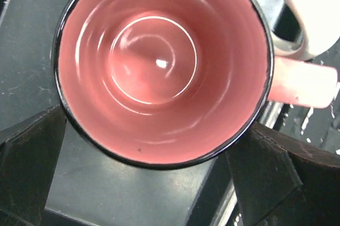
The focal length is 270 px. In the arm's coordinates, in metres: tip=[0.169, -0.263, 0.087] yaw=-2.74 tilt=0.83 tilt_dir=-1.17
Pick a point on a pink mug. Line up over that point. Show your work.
Pink mug: pixel (162, 55)
Spot straight below the gripper: (142, 113)
Error right in the picture ≈ 0.011 m
Error up in the picture ≈ 0.031 m
Picture right, in the arm's axes = (cos(yaw), sin(yaw)) = (cos(-2.74), sin(-2.74)) = (-0.920, -0.391)
Picture up, in the arm's axes = (-sin(yaw), cos(yaw)) = (0.391, -0.920)
Move = error right * picture right + error up * picture up = 0.011 * (-0.920, -0.391) + 0.031 * (0.391, -0.920) = (0.002, -0.033) m
Target = tip + move = (0.169, -0.263) + (0.002, -0.033) = (0.171, -0.296) m
Distance to move = sqrt(0.002^2 + (-0.033)^2) = 0.033 m
Already lined up (within 0.02 m)? 0.033 >= 0.02, so no
